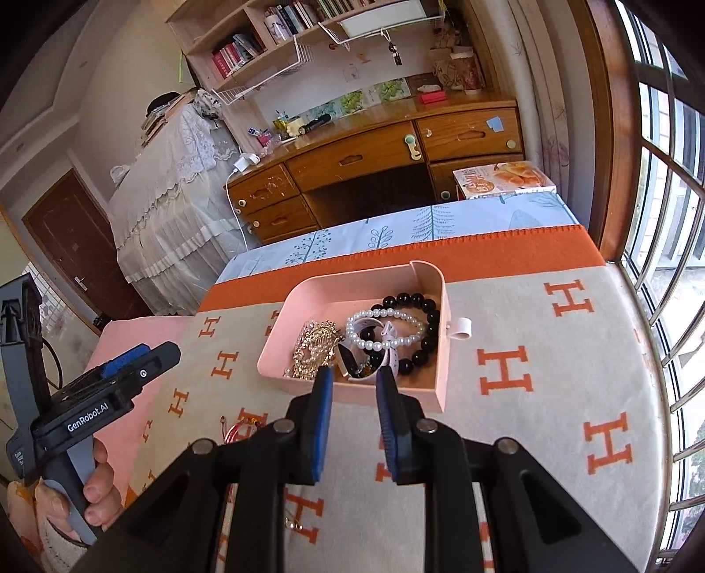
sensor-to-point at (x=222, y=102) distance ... 876 mm
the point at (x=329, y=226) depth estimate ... 1155 mm
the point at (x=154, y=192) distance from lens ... 1134 mm
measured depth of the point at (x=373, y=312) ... 274 mm
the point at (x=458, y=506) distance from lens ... 45 mm
